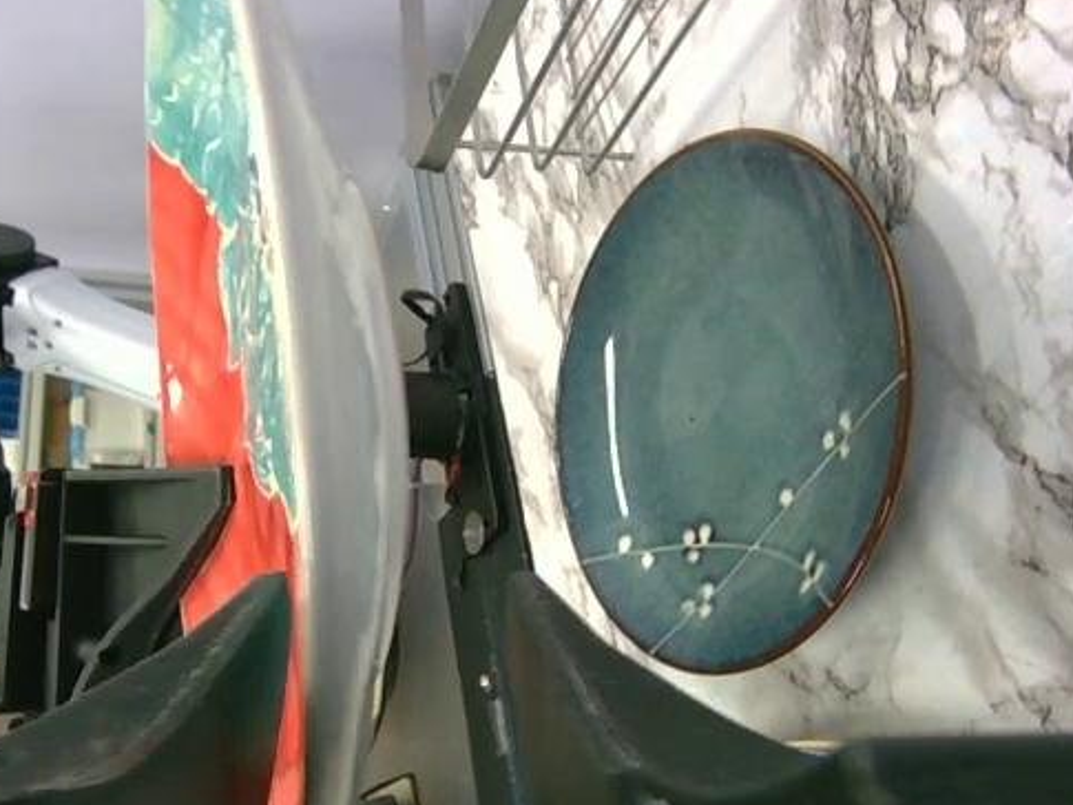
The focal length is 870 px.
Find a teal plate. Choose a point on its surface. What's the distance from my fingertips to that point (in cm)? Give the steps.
Where the fingertips would meet: at (397, 590), depth ≈ 14.9 cm
Teal plate: at (740, 392), depth ≈ 34.8 cm
Ahead = object depth - fingertip depth = 34.8 - 14.9 = 19.9 cm
Right of the fingertips ≈ 12.9 cm
Down from the fingertips ≈ -5.3 cm
Distance = √(ahead² + right² + down²) = √(19.9² + 12.9² + (-5.3)²) = 24.3 cm
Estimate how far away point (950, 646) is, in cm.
26.8
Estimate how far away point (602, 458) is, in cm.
42.5
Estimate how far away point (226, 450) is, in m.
0.268
